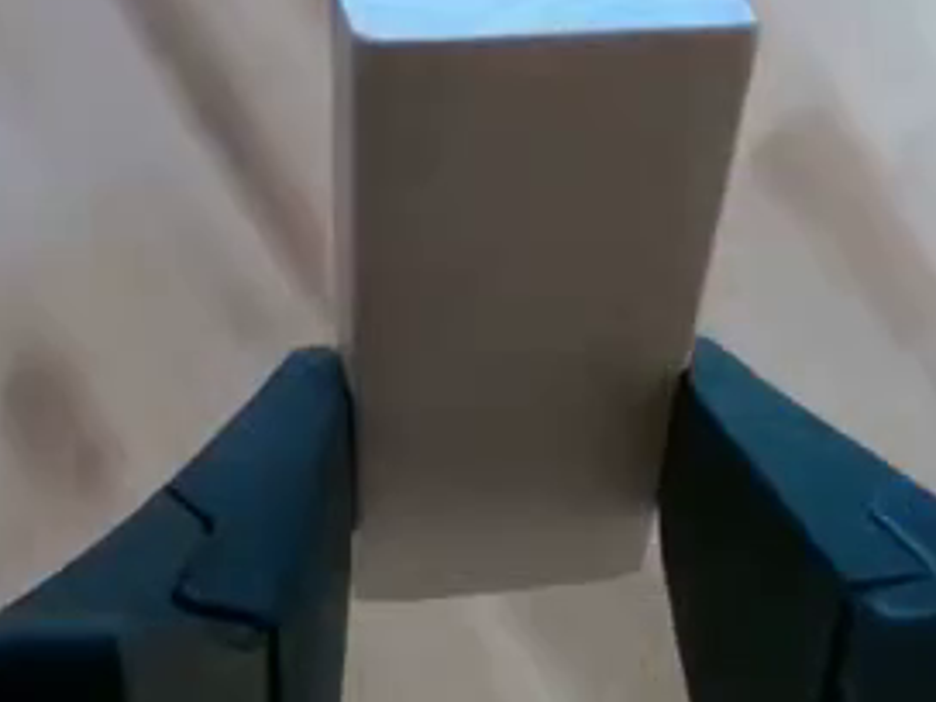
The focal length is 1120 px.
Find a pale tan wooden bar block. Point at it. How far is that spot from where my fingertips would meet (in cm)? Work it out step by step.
Where the fingertips would meet: at (492, 394), depth ≈ 10.9 cm
Pale tan wooden bar block: at (538, 67), depth ≈ 8.0 cm
Ahead = object depth − fingertip depth = 8.0 − 10.9 = -2.9 cm
Right of the fingertips ≈ 0.1 cm
Down from the fingertips ≈ -2.8 cm
Total distance = √(ahead² + right² + down²) = √((-2.9)² + 0.1² + (-2.8)²) = 4.0 cm
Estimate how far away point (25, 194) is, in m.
0.260
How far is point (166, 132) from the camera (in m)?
0.274
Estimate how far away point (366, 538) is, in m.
0.103
